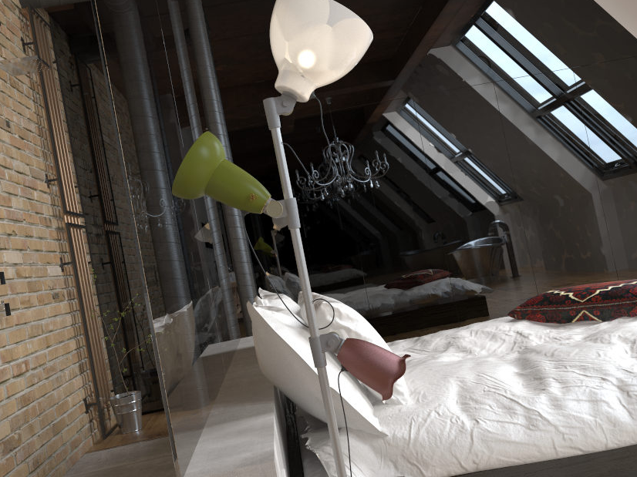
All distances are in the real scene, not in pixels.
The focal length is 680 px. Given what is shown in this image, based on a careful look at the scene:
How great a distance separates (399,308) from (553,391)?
3.14m

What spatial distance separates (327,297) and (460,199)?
9.60 ft

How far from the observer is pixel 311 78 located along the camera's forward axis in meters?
1.66

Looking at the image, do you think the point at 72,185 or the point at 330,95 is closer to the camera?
the point at 72,185

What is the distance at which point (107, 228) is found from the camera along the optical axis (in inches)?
204

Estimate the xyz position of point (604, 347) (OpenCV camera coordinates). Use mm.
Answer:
(1017, 388, 2447)

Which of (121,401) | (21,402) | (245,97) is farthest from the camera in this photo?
(245,97)

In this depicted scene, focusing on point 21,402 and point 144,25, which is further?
point 21,402

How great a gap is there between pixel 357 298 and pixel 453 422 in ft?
10.5

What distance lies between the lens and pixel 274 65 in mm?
5304

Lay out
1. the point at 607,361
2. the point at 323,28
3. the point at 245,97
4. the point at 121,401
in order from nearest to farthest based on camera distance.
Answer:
the point at 323,28, the point at 607,361, the point at 121,401, the point at 245,97

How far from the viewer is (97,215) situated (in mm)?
5173

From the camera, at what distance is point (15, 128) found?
13.2ft

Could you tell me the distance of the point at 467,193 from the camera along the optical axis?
5.37m

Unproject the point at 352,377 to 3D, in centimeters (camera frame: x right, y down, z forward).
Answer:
(11, 46, 228)

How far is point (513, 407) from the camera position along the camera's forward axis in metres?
2.13

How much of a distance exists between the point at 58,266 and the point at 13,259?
80 centimetres

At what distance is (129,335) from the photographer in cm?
516

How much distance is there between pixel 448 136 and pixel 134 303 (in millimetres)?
2749

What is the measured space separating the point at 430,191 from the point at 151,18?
3.16 metres

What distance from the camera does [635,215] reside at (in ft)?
17.9

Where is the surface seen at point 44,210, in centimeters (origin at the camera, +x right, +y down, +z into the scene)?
(-172, -17, 427)

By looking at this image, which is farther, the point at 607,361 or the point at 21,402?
the point at 21,402
